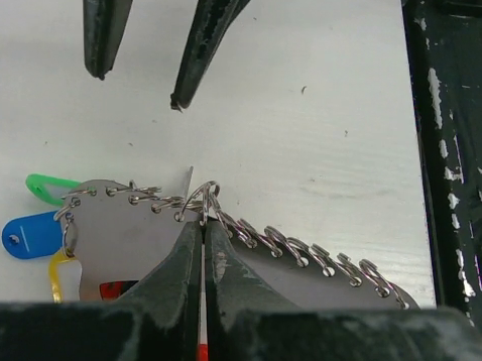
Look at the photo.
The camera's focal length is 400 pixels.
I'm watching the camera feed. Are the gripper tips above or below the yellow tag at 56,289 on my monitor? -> above
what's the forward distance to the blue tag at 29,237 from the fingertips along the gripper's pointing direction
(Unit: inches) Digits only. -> 0.9
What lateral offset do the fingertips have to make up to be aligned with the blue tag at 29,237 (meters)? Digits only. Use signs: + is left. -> 0.088
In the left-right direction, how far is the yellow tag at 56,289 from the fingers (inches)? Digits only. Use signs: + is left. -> 2.9
